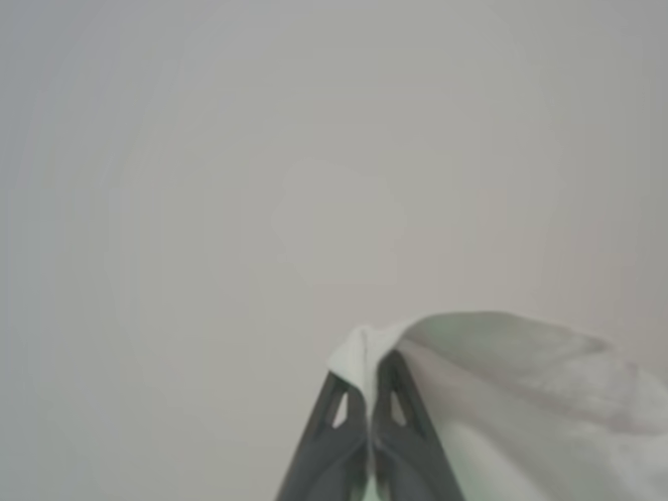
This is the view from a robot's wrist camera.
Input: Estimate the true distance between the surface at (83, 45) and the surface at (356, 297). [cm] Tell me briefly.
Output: approx 25.4 centimetres
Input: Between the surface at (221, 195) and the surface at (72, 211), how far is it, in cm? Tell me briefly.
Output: My estimate is 10.2 centimetres.
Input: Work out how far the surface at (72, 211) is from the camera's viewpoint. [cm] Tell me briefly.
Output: Estimated at 34.6 centimetres.
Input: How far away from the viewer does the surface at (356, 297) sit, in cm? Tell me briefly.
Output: Its depth is about 33.4 centimetres.
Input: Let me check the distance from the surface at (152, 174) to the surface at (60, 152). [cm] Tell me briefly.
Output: The distance is about 6.5 centimetres.
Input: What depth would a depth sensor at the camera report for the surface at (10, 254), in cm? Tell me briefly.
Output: 33.8 centimetres or so.
